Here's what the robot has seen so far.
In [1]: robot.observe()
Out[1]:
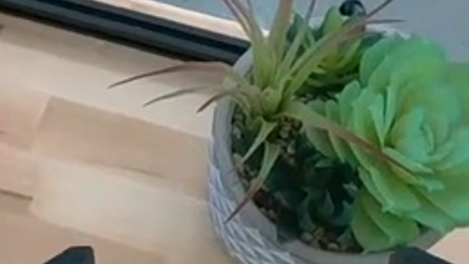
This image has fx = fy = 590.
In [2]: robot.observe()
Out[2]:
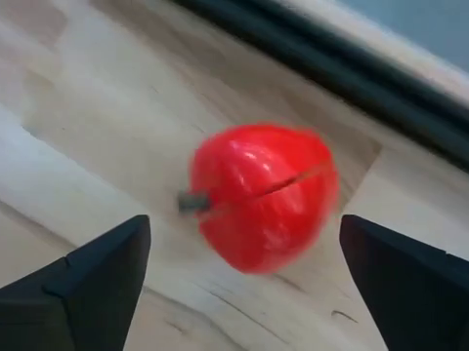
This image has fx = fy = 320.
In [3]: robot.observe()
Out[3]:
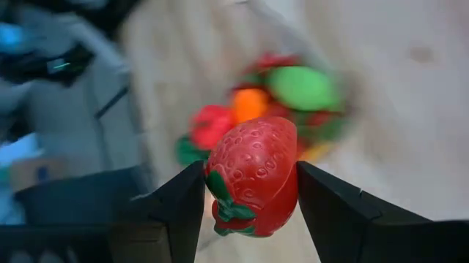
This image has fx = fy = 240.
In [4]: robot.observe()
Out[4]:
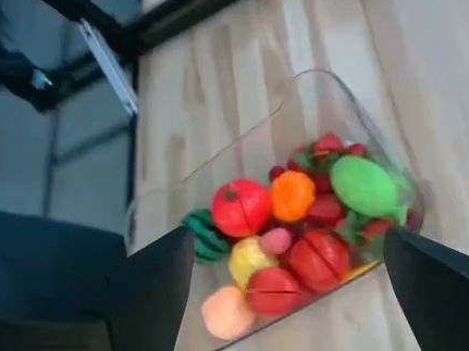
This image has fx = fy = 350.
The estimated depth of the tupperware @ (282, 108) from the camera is 43 centimeters.
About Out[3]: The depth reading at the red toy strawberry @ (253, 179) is 8 centimeters.
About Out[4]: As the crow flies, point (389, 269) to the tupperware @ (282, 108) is 35 centimeters.
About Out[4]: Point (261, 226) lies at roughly 35 centimeters from the camera.
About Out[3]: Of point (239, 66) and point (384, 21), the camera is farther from point (239, 66).
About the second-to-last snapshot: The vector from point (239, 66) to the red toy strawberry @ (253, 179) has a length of 28 centimeters.
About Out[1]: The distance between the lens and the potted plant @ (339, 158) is 25 centimeters.
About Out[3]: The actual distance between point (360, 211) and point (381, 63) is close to 24 centimeters.
